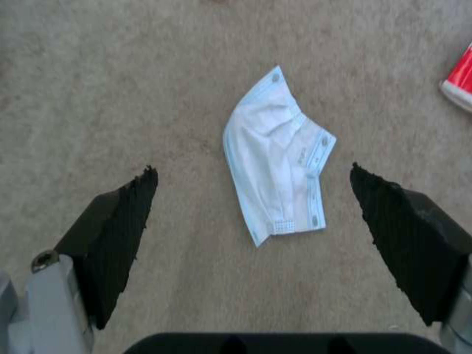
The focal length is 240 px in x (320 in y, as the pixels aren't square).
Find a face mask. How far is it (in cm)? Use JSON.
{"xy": [278, 150], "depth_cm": 22.2}
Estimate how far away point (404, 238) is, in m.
0.088
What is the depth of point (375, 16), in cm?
27.6
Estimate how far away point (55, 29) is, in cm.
23.3
